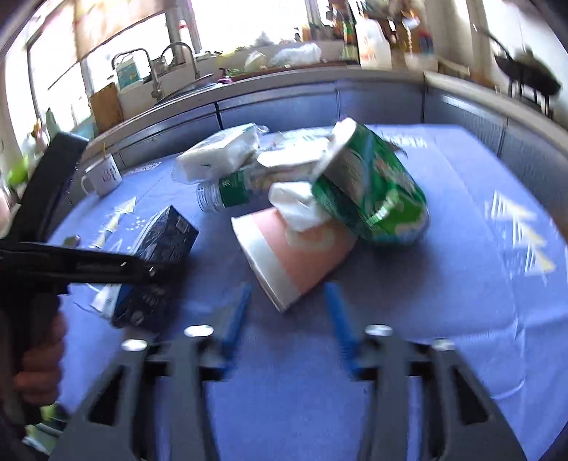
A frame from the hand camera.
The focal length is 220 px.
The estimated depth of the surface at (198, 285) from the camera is 0.19 metres.
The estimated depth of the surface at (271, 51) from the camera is 0.83 metres.
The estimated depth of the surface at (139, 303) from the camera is 0.14 metres.
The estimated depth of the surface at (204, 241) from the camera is 0.23 metres.
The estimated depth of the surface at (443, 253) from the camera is 0.16 metres.
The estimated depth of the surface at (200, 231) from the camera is 0.25 metres.
